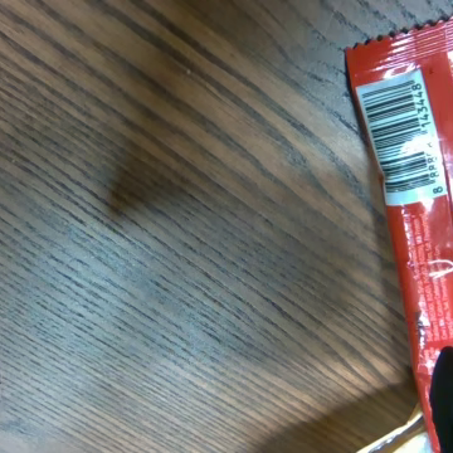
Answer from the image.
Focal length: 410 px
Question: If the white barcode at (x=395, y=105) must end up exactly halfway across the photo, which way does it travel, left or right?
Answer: Left.

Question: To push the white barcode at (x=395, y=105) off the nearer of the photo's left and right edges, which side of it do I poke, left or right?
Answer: Left.

